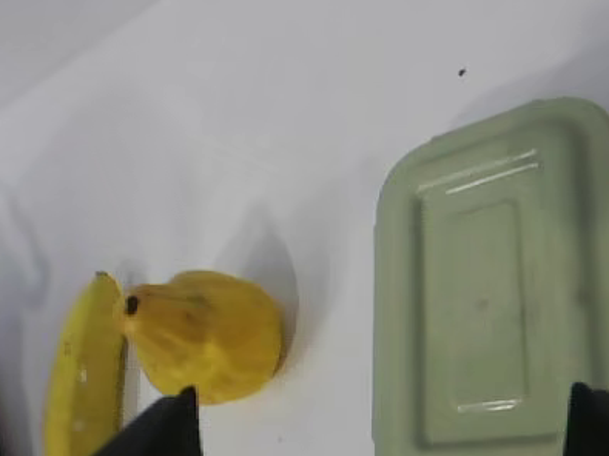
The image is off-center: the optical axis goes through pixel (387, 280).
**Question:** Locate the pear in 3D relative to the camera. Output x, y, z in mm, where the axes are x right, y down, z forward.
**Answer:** [-84, 25, 354]

